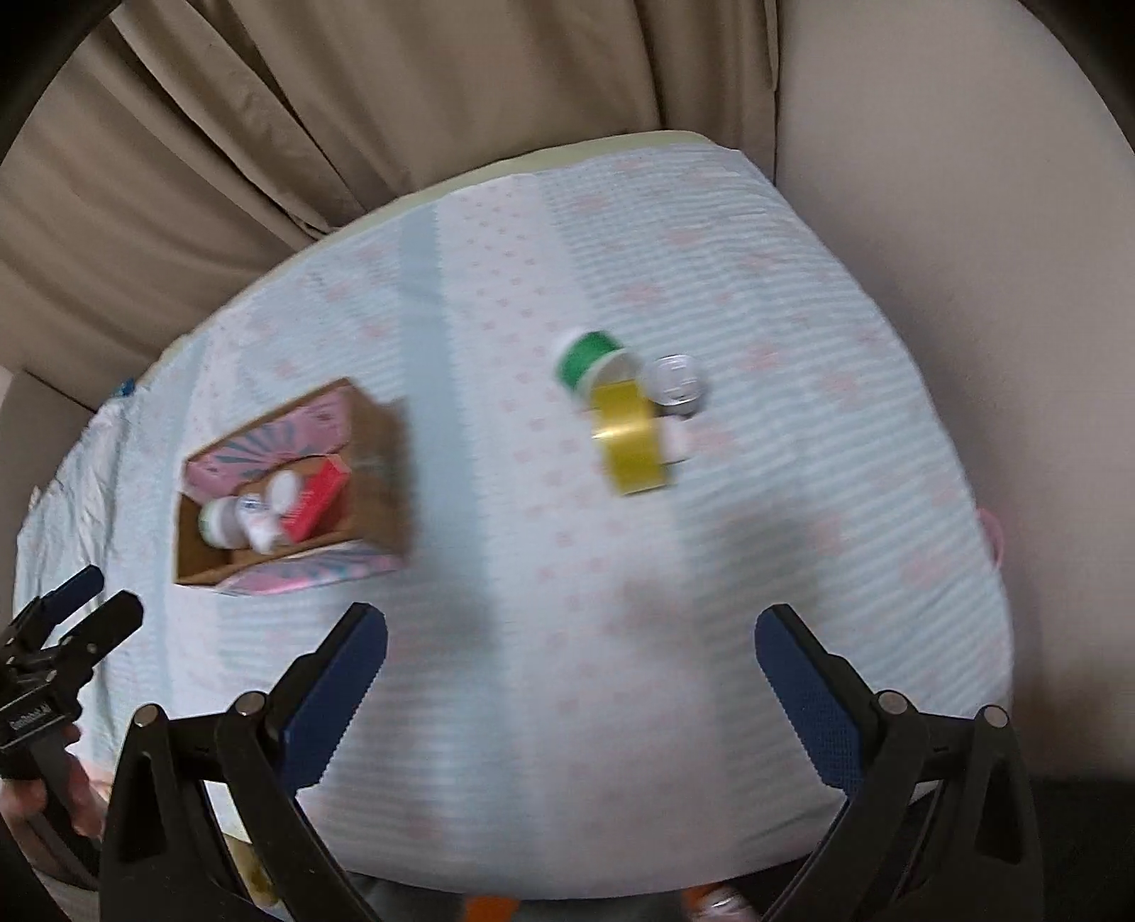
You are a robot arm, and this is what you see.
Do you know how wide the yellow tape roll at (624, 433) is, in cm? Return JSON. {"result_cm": 4.5}
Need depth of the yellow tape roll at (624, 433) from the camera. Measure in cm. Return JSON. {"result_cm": 32.0}
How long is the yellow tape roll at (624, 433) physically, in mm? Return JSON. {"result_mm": 89}
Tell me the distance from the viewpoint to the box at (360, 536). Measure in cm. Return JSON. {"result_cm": 33.9}
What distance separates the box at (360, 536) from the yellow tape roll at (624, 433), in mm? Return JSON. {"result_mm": 234}
